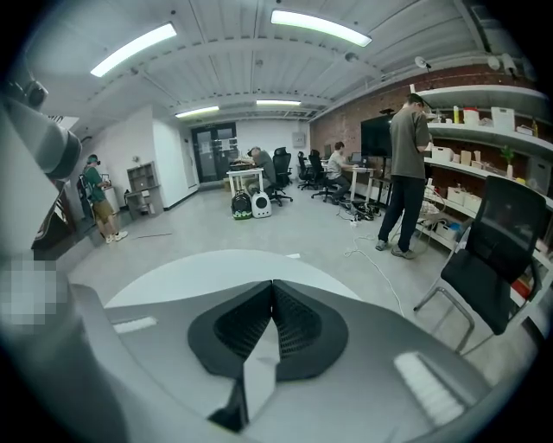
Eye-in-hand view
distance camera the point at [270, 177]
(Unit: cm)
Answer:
The depth is 206 centimetres.
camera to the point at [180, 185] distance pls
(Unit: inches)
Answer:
The depth is 118 inches.
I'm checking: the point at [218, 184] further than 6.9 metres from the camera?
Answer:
No
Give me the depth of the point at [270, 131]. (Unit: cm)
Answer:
I'd say 381 centimetres.
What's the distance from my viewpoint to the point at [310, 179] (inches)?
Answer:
It's 128 inches away.
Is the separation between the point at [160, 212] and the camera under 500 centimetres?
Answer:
Yes
